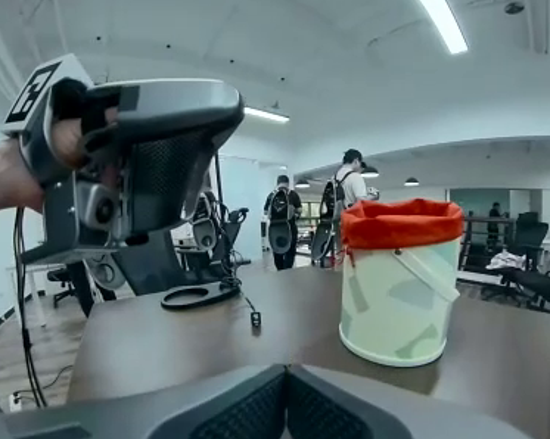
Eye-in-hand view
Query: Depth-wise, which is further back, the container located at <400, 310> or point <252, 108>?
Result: point <252, 108>
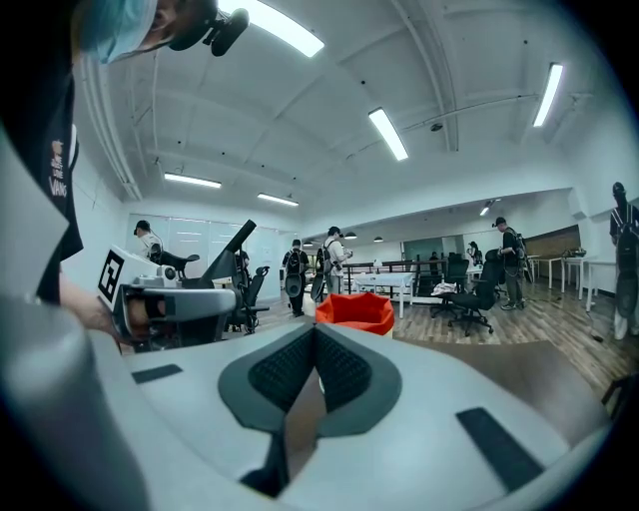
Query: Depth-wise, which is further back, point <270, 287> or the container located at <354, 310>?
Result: point <270, 287>
